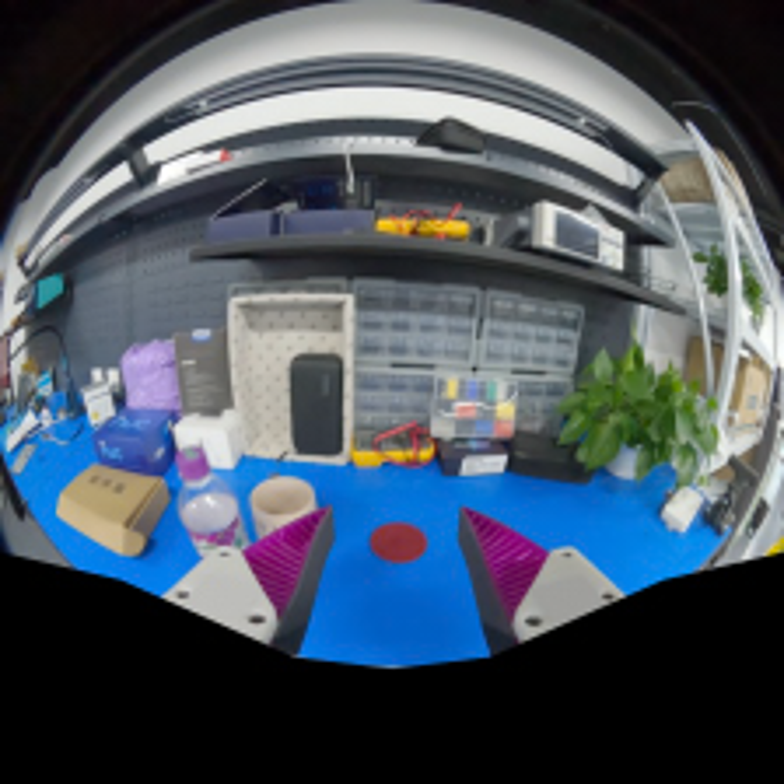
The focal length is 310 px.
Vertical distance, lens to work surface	14.3 in
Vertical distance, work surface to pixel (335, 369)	8.3 in
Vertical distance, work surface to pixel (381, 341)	9.7 in
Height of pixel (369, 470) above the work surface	0.0 in
